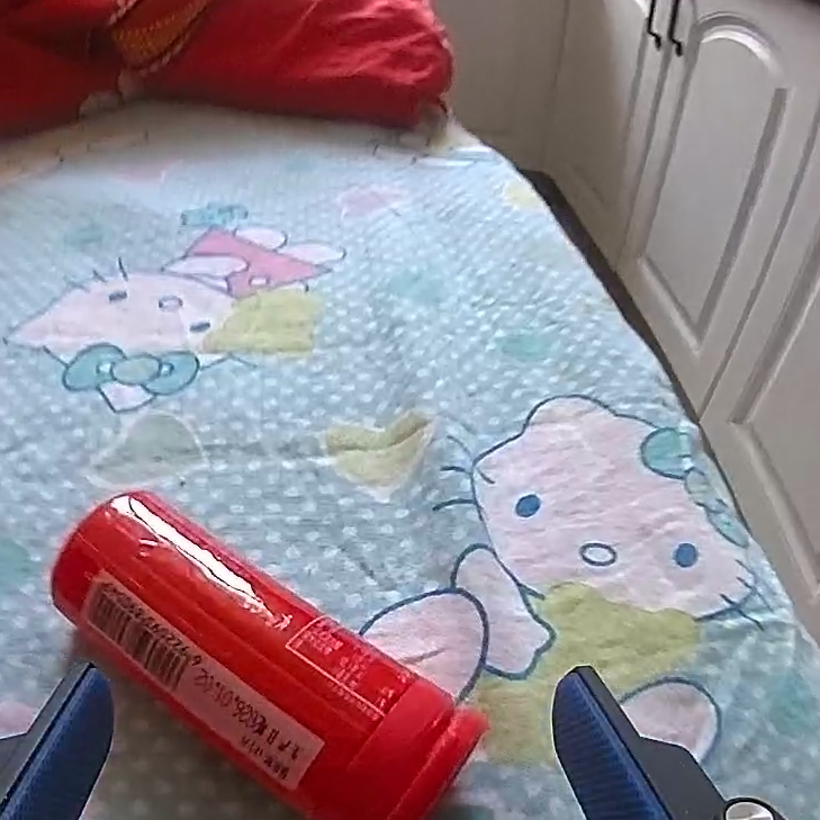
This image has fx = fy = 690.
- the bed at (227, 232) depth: 266 millimeters.
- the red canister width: 33 millimeters.
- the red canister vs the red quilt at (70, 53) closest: The red canister.
